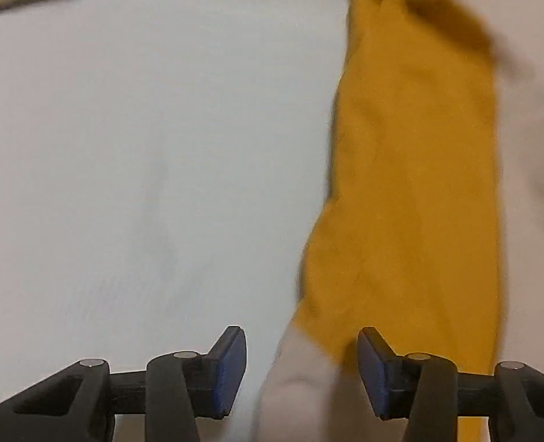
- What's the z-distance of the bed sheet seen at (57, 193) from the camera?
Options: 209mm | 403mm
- 209mm
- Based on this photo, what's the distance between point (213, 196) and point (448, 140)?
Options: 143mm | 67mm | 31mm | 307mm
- 143mm
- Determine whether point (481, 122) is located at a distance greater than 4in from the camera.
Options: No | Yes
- Yes
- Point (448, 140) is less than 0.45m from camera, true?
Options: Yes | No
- Yes
